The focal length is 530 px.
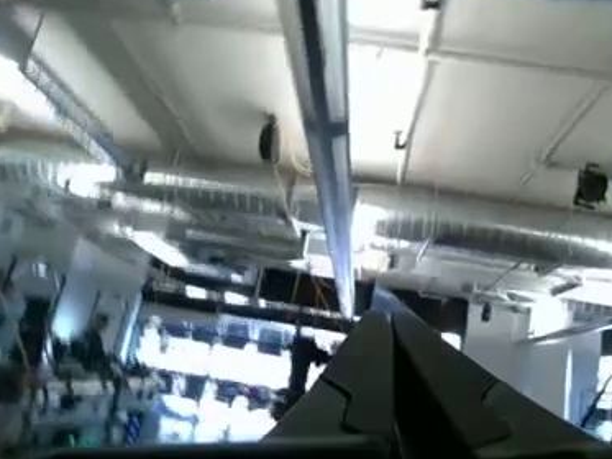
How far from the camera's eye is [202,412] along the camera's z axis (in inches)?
182.98

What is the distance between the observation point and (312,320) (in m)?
4.876

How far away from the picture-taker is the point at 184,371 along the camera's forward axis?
4.761 metres

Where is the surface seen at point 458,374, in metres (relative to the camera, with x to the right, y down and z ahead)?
(0.022, 0.021, 0.074)

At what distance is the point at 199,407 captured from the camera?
4.660 meters

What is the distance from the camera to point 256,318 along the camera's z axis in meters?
4.883

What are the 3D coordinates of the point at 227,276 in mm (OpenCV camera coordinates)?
(-734, 443, 5069)

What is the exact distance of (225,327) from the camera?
4875mm

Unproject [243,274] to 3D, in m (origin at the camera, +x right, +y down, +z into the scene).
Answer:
(-0.580, 0.428, 5.070)

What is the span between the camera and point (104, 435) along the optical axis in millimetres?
4625

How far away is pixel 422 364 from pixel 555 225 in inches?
161.55

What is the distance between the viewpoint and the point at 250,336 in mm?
4835

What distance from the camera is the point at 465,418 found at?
0.063 meters
